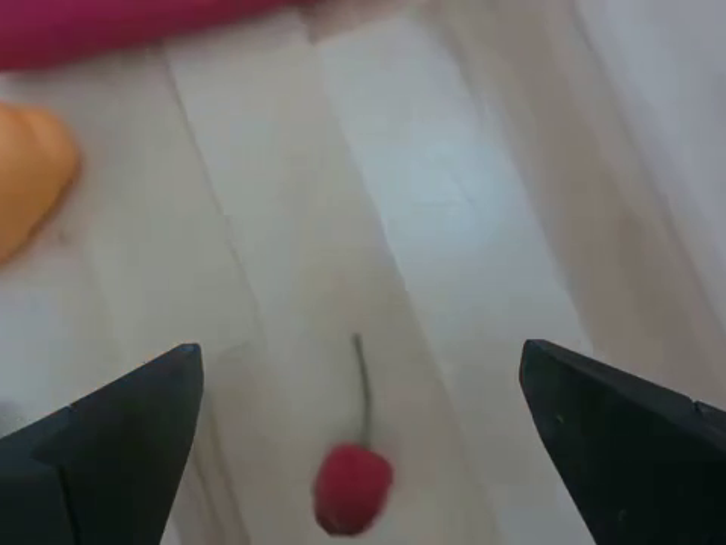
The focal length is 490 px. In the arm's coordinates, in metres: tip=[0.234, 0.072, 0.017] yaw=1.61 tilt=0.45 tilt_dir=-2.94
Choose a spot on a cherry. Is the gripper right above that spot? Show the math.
Cherry: pixel (351, 485)
Where the gripper would land: (361, 348)
Gap right in the image ≈ -0.002 m
Gap up in the image ≈ -0.033 m
Image right, in the arm's axes = (cos(yaw), sin(yaw)) = (cos(1.61), sin(1.61)) = (-0.039, 0.999)
Image up, in the arm's axes = (-sin(yaw), cos(yaw)) = (-0.999, -0.039)
Move = gap right * image right + gap up * image up = -0.002 * (-0.039, 0.999) + (-0.033) * (-0.999, -0.039) = (0.033, -0.001) m
New position = tip + move = (0.234, 0.072) + (0.033, -0.001) = (0.267, 0.071) m
Distance to move = sqrt(0.033^2 + (-0.001)^2) = 0.033 m
Lined up (within 0.02 m)? 0.033 >= 0.02, so no
